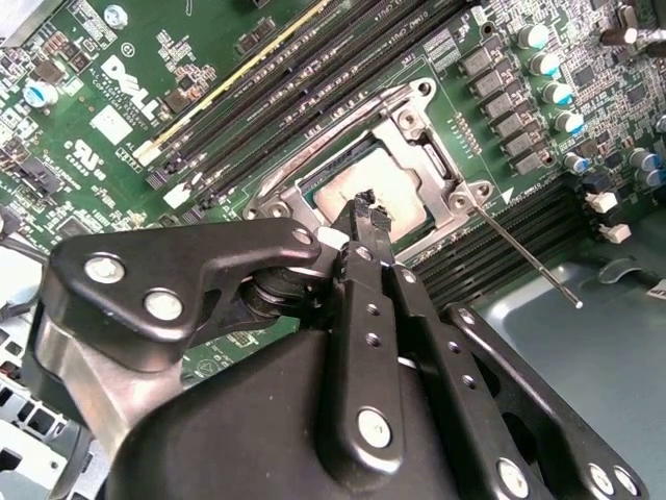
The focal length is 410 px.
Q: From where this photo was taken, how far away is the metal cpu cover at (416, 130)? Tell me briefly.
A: Its depth is about 177 mm.
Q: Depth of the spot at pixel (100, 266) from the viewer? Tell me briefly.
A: 71 mm, roughly.
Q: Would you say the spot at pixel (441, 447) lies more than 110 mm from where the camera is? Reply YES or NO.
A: NO
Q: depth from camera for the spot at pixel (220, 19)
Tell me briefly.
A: Roughly 156 mm from the viewpoint.
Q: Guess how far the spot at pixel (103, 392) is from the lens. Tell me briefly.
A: It's roughly 64 mm from the lens.
